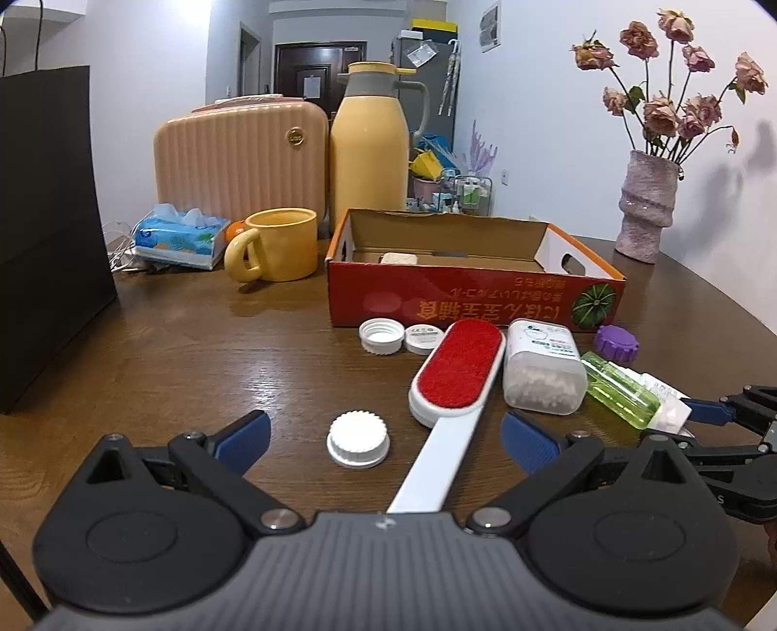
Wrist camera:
> Suppose the right side of the image were blacked out. Would the purple cap at pixel [617, 343] be hidden?
Yes.
> Would a person facing the camera need to reach to their right to get the purple cap at pixel [617, 343]?
No.
